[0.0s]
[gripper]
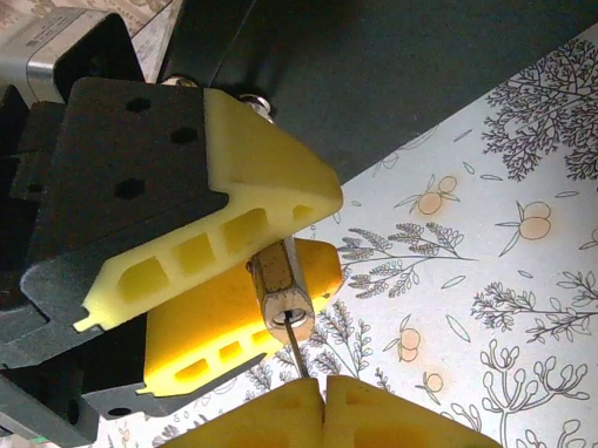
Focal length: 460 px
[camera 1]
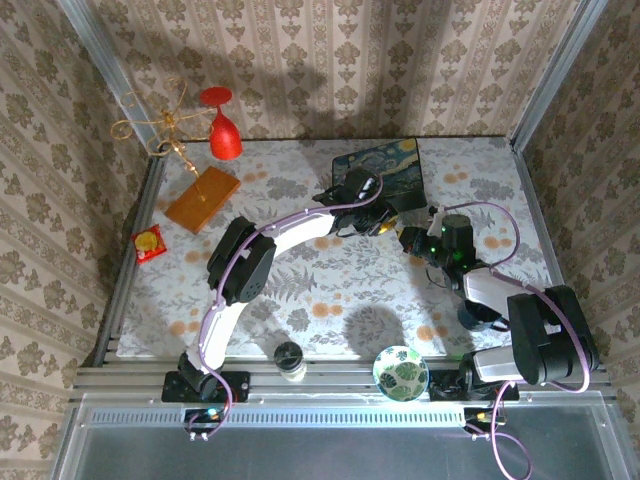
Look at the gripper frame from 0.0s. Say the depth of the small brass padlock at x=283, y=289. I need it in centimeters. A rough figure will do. Its depth is about 10cm.
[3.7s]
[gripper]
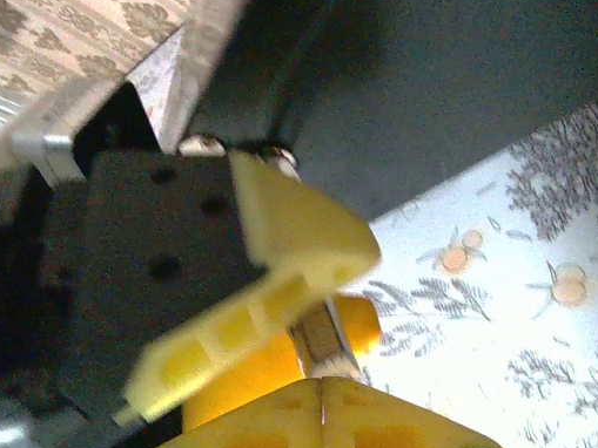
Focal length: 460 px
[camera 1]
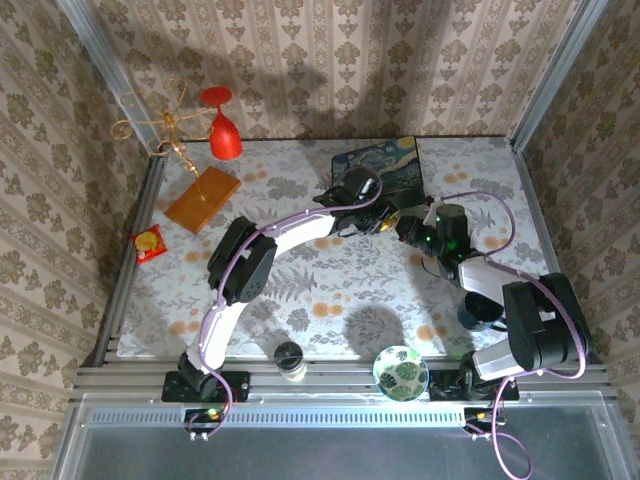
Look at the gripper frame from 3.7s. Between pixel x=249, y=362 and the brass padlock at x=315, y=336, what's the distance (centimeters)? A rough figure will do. About 3cm.
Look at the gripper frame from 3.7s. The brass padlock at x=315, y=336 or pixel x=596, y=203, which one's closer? The brass padlock at x=315, y=336 is closest.
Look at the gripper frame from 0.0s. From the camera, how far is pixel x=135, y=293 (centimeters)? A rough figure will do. I'd estimate 10cm.
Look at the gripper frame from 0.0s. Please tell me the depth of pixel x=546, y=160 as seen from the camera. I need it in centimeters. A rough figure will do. The camera is 17cm from pixel x=546, y=160.
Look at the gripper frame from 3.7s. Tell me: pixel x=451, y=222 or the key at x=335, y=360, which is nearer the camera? Closer: the key at x=335, y=360
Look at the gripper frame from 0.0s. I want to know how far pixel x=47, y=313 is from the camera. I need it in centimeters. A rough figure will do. It's roughly 9cm from the lens.
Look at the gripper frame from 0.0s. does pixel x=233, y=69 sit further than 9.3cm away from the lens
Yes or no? yes
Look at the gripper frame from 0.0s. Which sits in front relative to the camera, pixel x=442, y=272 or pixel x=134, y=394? The nearer one is pixel x=134, y=394.
